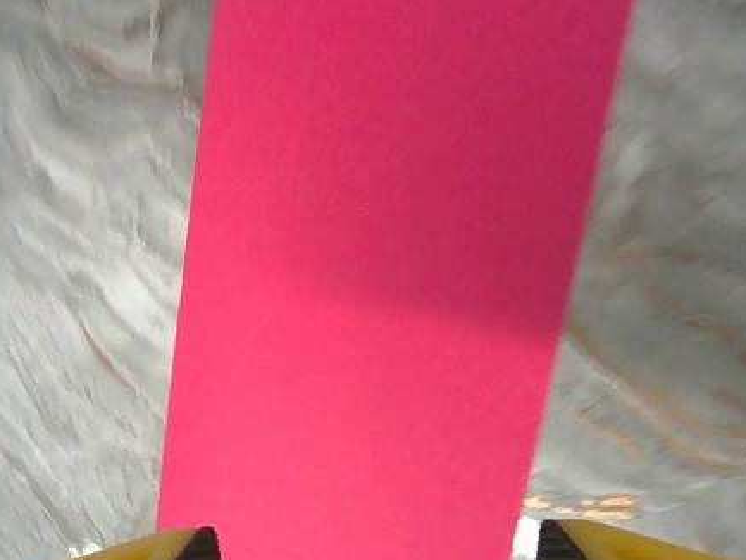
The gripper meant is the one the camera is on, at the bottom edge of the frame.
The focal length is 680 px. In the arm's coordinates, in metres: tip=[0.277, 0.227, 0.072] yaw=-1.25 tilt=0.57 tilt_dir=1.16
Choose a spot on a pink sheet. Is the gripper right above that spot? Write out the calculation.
Pink sheet: pixel (416, 42)
Spot straight below the gripper: (495, 441)
Gap right in the picture ≈ -0.017 m
Gap up in the picture ≈ 0.087 m
Picture right, in the arm's axes = (cos(yaw), sin(yaw)) = (cos(-1.25), sin(-1.25)) = (0.315, -0.949)
Picture up, in the arm's axes = (-sin(yaw), cos(yaw)) = (0.949, 0.315)
Move = gap right × picture right + gap up × picture up = -0.017 × (0.315, -0.949) + 0.087 × (0.949, 0.315) = (0.077, 0.044) m
Target = tip + move = (0.277, 0.227) + (0.077, 0.044) = (0.354, 0.271) m
Distance to move = √(0.077² + 0.044²) = 0.089 m
Lined up (within 0.02 m)? 0.089 ≥ 0.02, so no
